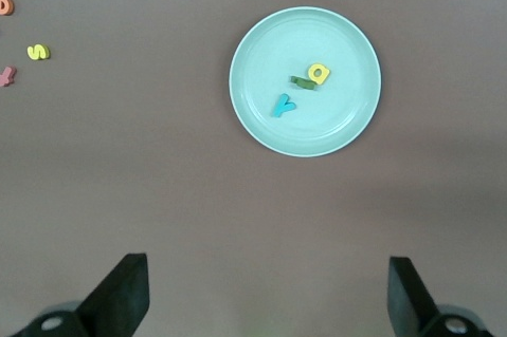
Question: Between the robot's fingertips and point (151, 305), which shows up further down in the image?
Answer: point (151, 305)

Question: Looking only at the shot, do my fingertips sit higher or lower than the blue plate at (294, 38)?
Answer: lower

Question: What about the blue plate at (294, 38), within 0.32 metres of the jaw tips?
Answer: no

